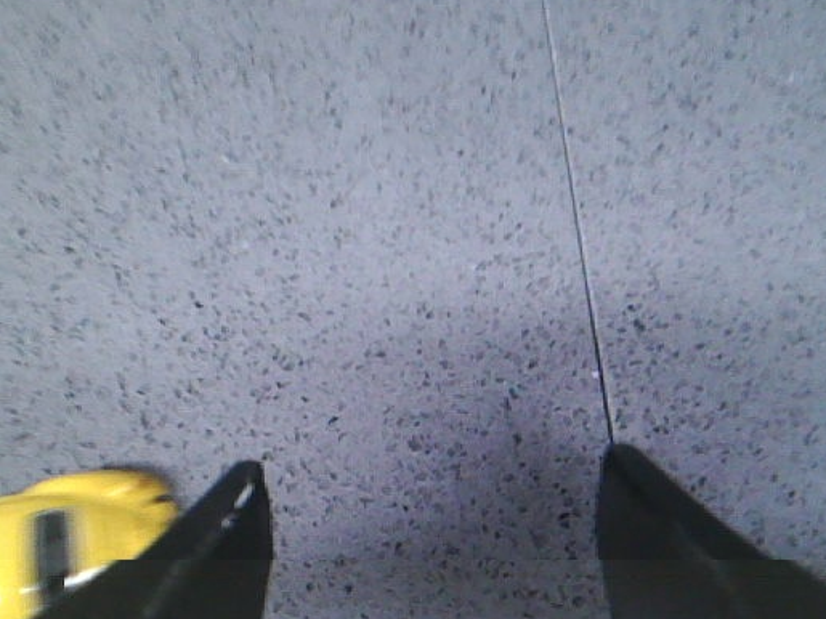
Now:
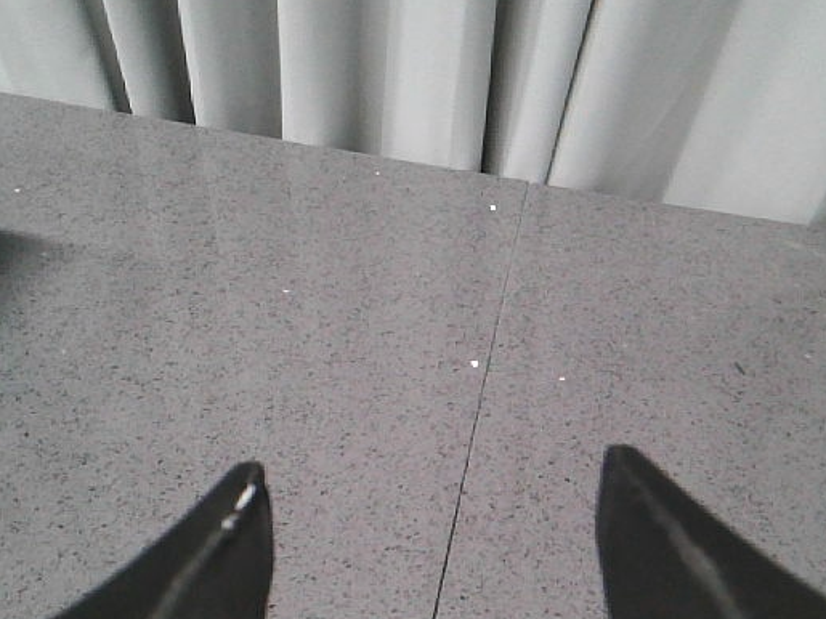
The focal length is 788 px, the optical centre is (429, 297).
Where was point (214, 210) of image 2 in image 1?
hidden
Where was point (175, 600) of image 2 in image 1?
on the gripper
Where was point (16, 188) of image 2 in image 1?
hidden
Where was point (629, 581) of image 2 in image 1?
on the gripper
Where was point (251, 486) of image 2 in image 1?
on the gripper
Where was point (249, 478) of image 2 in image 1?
on the gripper
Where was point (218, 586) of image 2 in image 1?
on the gripper
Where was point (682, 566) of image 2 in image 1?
on the gripper
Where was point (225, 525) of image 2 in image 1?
on the gripper
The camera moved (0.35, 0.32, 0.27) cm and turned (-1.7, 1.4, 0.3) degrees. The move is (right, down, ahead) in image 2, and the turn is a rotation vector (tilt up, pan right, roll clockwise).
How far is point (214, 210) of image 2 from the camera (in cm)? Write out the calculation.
In image 1: hidden, so can't triangulate
Estimated depth ≈ 64.1 cm
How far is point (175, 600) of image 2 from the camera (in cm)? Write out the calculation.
In image 1: it moves with the camera, so can't triangulate
Estimated depth ≈ 7.7 cm
